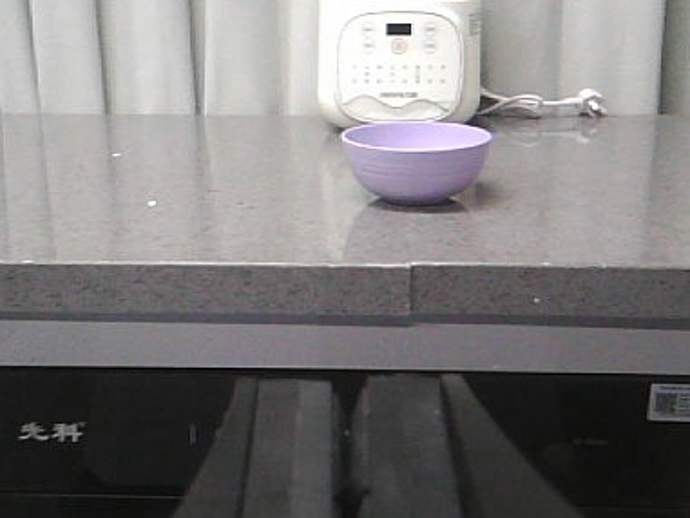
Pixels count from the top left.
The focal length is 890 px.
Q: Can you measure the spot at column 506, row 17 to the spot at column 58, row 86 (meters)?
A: 0.64
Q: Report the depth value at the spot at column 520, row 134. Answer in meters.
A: 1.09
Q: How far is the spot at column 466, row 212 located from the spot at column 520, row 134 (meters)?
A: 0.36
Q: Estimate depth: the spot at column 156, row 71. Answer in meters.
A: 1.27
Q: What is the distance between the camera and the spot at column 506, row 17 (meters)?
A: 1.21
